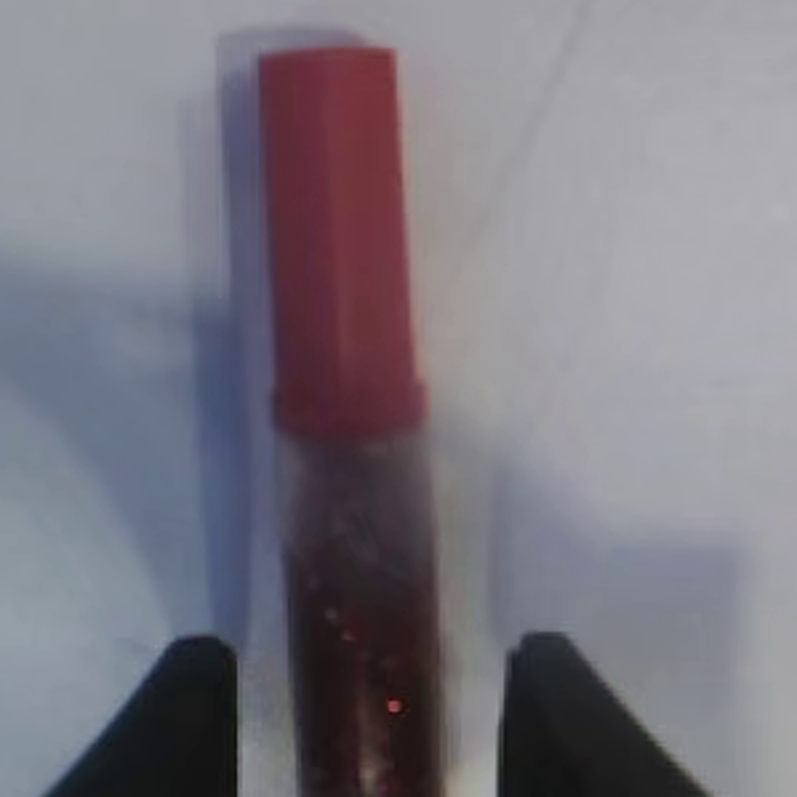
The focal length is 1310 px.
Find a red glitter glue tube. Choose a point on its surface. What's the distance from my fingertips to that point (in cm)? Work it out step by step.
Where the fingertips would meet: pixel (372, 727), depth ≈ 12.0 cm
Red glitter glue tube: pixel (350, 393), depth ≈ 11.1 cm
Forward = object depth − fingertip depth = 11.1 − 12.0 = -0.9 cm
Right of the fingertips ≈ -0.2 cm
Down from the fingertips ≈ -3.1 cm
Straight-line distance = √(forward² + right² + down²) = √((-0.9)² + (-0.2)² + (-3.1)²) = 3.2 cm
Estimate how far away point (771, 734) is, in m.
0.134
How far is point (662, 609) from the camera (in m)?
0.130
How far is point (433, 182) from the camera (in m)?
0.117
